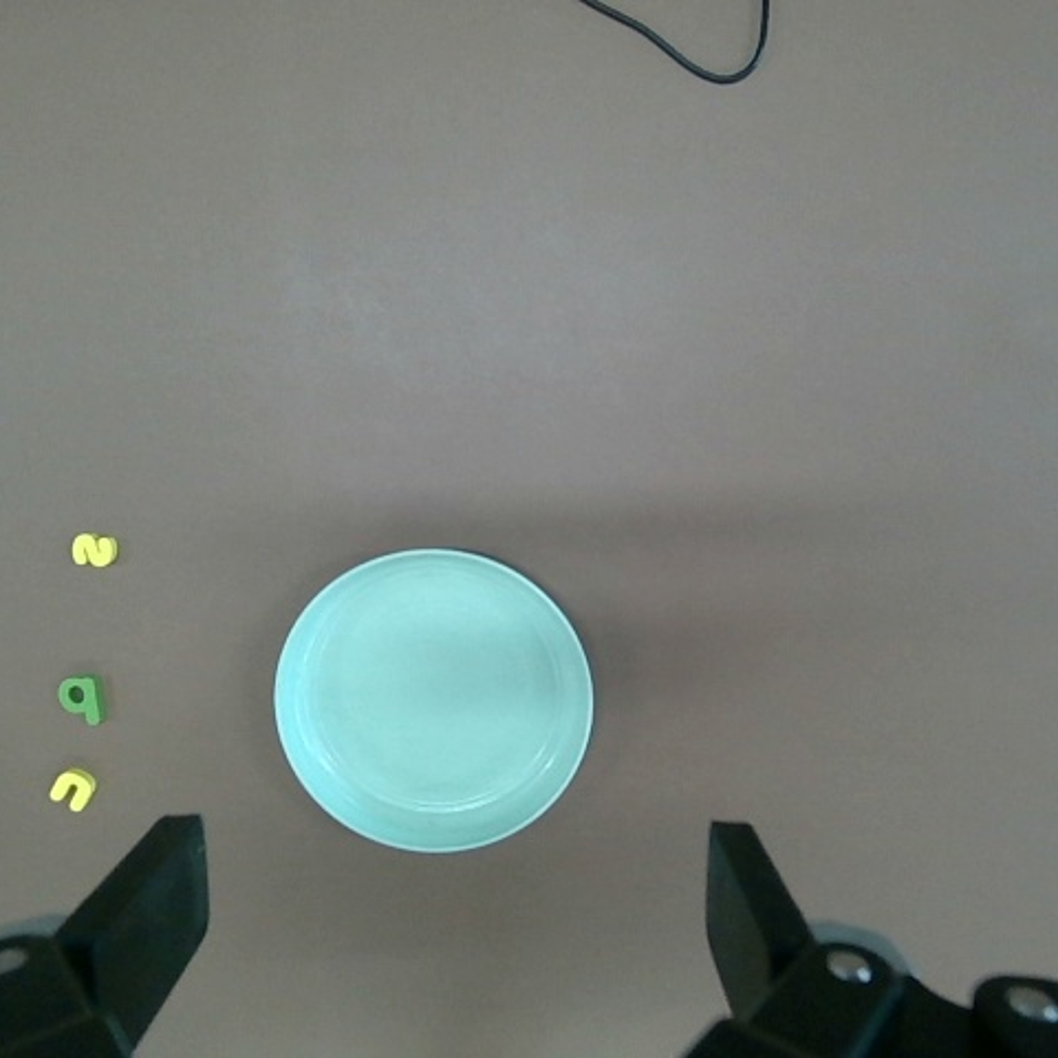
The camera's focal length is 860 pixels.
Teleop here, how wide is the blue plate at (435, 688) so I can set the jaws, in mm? I'd put it at 196 mm.
